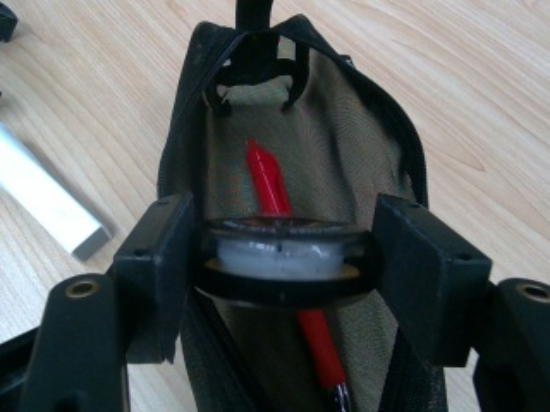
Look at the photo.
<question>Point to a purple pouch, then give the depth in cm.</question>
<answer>I don't see a purple pouch.</answer>
<question>How far away from the viewer does the red pen @ 268,184 sit? [cm]</question>
<answer>20.3 cm</answer>
